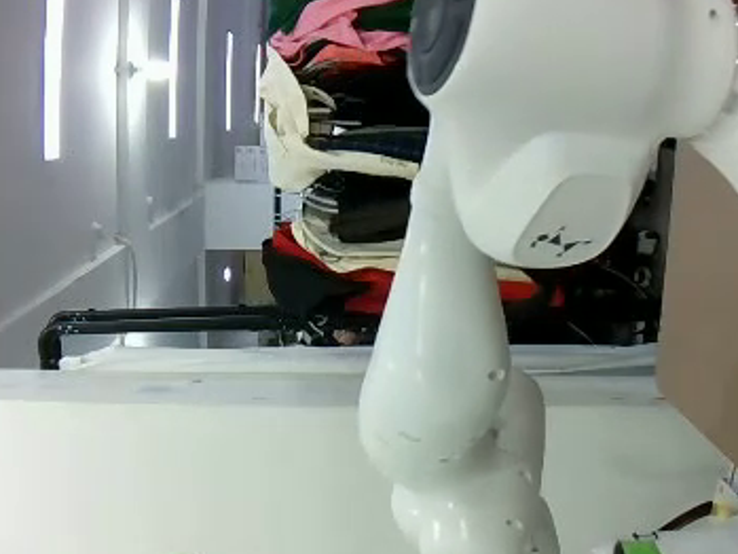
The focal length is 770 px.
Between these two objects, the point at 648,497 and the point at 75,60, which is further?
the point at 75,60

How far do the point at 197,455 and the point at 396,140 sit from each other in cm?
94.2

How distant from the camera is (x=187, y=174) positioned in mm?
5465

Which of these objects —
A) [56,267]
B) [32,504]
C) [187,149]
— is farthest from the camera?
[187,149]

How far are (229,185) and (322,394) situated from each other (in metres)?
4.26

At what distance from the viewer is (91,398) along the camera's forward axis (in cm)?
190.3

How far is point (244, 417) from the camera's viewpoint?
6.164ft

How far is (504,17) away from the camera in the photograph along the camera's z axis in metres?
0.29

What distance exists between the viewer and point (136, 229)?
4.36 metres

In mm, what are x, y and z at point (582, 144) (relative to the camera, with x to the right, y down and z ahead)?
(93, -59, 324)

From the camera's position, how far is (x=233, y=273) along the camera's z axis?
595.4 cm

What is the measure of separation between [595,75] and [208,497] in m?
1.82

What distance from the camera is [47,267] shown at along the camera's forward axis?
10.126 feet

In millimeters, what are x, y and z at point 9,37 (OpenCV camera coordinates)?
(-1364, -932, 2614)

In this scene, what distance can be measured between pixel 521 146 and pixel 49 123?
3.15 metres

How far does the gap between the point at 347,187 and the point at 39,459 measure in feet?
3.63

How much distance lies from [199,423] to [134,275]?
255.0cm

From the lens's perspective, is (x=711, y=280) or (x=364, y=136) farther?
(x=364, y=136)

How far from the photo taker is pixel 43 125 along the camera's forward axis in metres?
3.00

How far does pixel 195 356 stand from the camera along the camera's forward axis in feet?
7.69

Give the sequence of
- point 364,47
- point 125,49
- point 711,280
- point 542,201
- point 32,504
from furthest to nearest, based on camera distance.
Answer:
point 125,49 → point 32,504 → point 364,47 → point 711,280 → point 542,201

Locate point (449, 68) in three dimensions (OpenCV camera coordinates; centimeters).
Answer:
(3.2, -8.6, 30.7)

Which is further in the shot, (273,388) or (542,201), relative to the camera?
(273,388)
